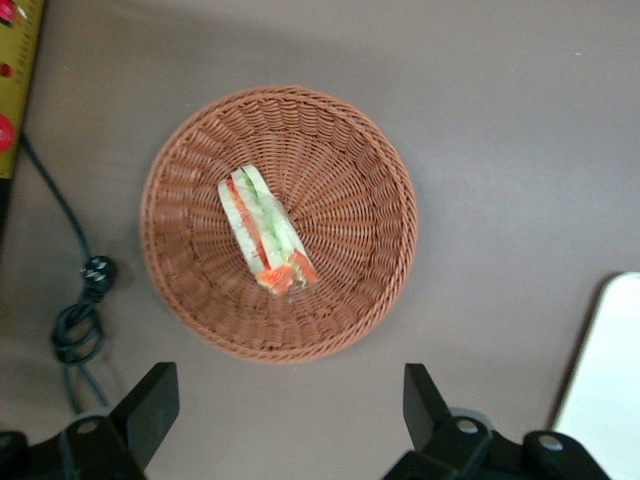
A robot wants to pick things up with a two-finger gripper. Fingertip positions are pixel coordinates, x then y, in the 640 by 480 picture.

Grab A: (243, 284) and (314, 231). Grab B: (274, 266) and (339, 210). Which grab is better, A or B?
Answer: A

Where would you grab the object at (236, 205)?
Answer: [[226, 257], [308, 226]]

